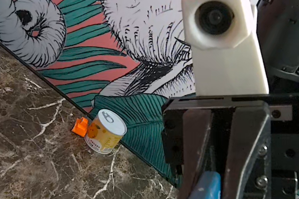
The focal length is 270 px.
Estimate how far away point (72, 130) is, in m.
0.600
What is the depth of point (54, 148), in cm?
53.3
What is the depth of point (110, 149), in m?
0.620
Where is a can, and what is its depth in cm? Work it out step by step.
Location: (105, 132)
Endpoints: (93, 150), (116, 114)
Size in the image = sqrt((116 - 93)^2 + (150 - 114)^2) = 43 px
Actual size ≈ 9.4 cm
Depth = focal length * actual size / size in the image = 270 * 9.4 / 43 = 59.0 cm
